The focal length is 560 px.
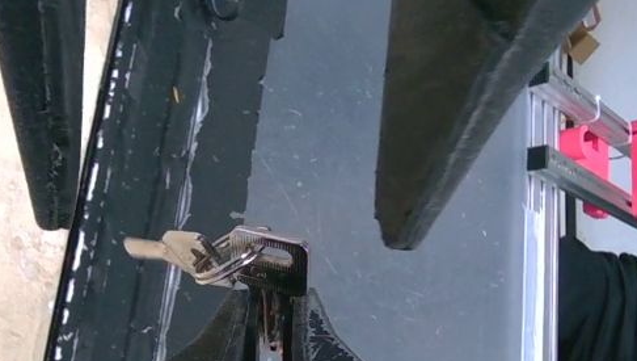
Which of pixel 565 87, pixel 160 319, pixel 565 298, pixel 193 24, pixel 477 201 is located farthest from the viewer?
pixel 565 298

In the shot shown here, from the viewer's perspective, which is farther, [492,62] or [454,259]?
[454,259]

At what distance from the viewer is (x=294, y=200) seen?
1.439 ft

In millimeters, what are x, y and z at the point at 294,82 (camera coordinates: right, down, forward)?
(-20, -78, 455)

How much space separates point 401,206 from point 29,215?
10.71 inches

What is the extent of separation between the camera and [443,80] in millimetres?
99

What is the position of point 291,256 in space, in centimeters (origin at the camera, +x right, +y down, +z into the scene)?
(-0.6, 1.7, 12.6)

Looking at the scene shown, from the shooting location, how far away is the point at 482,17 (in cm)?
9.0

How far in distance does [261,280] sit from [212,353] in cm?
3.4

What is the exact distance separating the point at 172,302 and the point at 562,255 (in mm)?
745

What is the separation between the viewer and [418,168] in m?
0.106

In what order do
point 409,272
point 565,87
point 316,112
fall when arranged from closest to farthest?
point 316,112
point 409,272
point 565,87

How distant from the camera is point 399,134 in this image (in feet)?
0.372

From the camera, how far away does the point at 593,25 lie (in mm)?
2574

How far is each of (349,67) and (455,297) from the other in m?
0.250

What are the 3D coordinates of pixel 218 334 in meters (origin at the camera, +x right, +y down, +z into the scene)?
(-0.019, 0.030, 0.107)

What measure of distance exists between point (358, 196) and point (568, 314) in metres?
0.602

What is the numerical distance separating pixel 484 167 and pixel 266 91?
0.303 m

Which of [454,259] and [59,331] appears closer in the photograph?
[59,331]

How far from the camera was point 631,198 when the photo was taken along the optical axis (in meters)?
0.849

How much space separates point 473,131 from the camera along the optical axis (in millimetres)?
97

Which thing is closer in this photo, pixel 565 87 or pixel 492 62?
pixel 492 62

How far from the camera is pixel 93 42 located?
35.5 centimetres
